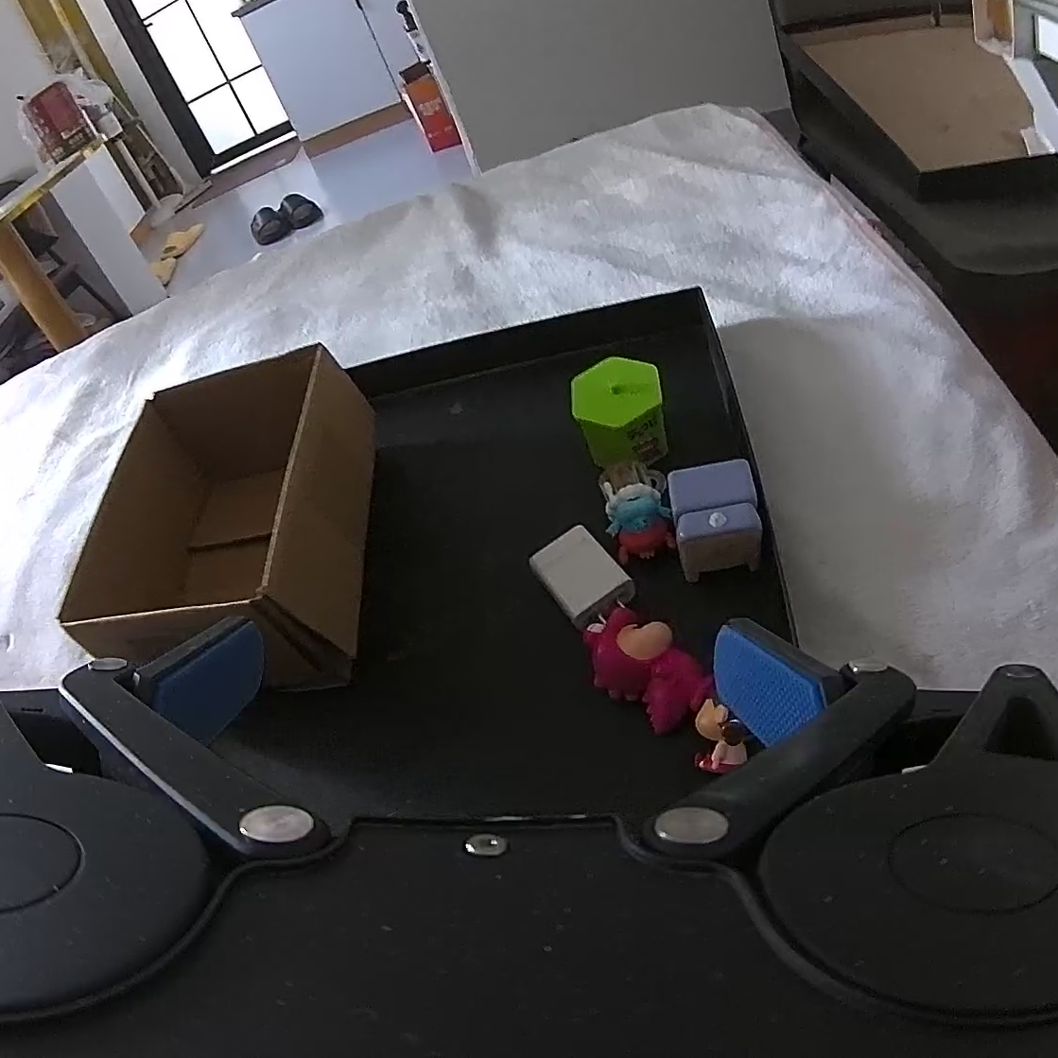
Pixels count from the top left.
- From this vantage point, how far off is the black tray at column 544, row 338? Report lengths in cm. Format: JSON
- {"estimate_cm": 46.8}
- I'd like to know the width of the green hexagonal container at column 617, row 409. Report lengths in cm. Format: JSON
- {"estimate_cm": 4.8}
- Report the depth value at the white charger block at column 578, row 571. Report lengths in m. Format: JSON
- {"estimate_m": 0.336}
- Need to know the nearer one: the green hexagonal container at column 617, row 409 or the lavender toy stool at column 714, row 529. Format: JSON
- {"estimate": "lavender toy stool"}
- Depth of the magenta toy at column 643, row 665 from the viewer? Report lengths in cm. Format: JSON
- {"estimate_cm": 28.4}
